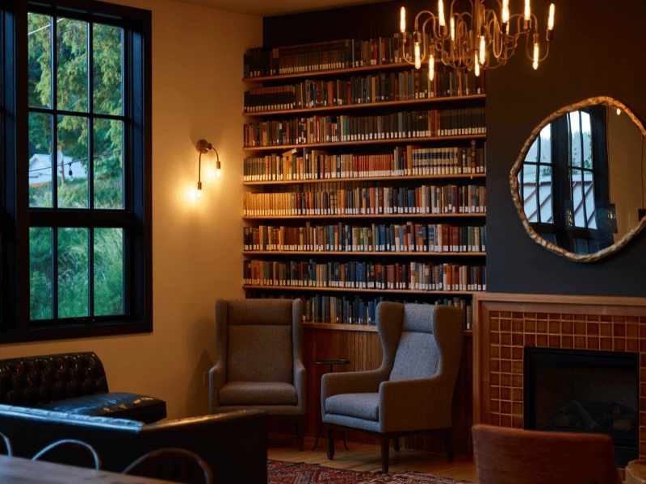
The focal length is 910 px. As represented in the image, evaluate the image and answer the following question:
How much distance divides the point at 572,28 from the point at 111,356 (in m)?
4.03

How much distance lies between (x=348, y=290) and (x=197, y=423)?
3519 millimetres

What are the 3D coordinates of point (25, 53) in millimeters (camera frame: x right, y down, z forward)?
(-2061, -1306, 6338)

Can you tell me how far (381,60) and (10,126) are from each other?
9.21 feet

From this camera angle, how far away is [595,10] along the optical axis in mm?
6062

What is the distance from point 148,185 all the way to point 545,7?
3.20 m

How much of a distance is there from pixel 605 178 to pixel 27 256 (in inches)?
155

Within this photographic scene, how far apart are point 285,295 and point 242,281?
15.3 inches

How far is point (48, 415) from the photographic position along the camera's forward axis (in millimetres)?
4156

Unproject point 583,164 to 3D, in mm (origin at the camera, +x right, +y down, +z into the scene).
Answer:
(1740, -521, 6105)

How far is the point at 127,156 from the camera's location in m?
7.09

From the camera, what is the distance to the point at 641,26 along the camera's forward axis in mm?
5905

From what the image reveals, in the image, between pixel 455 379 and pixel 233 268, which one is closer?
pixel 455 379

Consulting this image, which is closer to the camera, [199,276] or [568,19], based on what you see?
[568,19]

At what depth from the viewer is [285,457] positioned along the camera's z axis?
21.8ft

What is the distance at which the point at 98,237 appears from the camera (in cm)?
690

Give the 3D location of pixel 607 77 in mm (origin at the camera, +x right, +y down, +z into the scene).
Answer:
(1877, -1084, 6026)

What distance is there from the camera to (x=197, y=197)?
7425 millimetres

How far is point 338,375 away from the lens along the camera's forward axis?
21.9 feet

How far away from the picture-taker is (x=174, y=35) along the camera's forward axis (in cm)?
730

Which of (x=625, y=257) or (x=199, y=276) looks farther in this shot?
(x=199, y=276)
